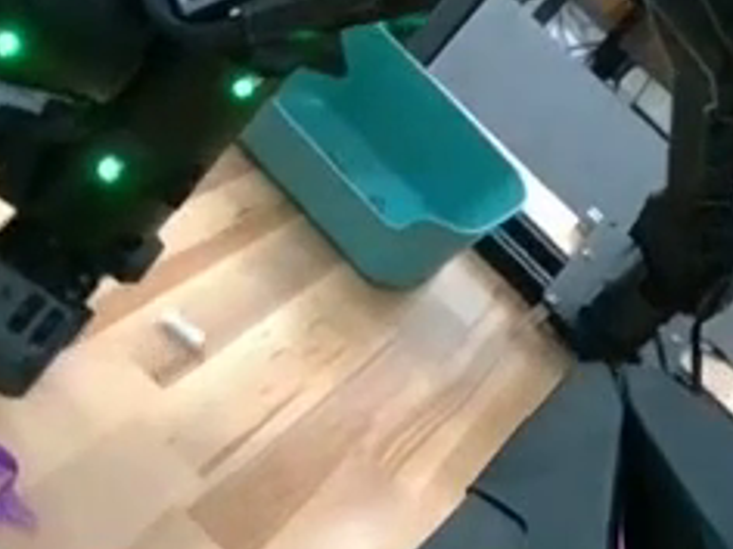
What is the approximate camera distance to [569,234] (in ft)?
2.96

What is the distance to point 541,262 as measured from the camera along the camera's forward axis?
2.720ft

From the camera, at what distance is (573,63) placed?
1717mm

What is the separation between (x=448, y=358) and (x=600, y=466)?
0.61 metres

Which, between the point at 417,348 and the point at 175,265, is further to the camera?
the point at 417,348

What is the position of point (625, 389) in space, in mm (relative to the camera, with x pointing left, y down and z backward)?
(-25, 11, -93)

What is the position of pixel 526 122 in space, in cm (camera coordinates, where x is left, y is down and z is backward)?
(-29.1, -27.4, -178.4)

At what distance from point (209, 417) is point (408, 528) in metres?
0.12

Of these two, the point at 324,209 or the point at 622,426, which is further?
the point at 324,209

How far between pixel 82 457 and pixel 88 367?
0.170 ft

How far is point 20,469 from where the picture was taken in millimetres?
459

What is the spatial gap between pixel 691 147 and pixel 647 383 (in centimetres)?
54.7

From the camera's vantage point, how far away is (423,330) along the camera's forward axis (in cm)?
69.4

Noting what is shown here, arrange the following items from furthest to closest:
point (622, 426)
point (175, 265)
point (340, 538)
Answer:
point (175, 265) > point (340, 538) > point (622, 426)

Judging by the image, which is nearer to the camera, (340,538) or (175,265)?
(340,538)

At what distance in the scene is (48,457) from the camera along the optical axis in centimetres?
47.2

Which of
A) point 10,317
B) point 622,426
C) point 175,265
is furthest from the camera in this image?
point 175,265

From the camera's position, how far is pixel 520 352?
2.446ft

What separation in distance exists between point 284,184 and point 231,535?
0.27 metres

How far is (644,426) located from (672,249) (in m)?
0.65

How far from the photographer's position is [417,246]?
0.66 meters

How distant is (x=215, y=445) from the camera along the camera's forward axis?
20.80 inches

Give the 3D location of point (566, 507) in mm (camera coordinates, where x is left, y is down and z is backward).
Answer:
(-14, 16, -70)
